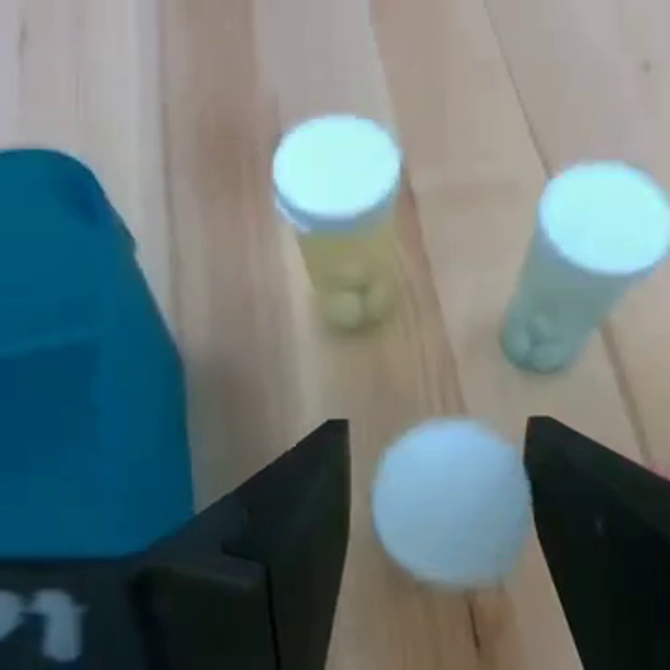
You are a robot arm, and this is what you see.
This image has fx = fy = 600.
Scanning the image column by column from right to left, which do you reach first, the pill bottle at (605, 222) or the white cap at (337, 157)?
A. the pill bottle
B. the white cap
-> A
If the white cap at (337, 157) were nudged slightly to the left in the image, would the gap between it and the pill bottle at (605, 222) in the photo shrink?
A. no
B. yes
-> A
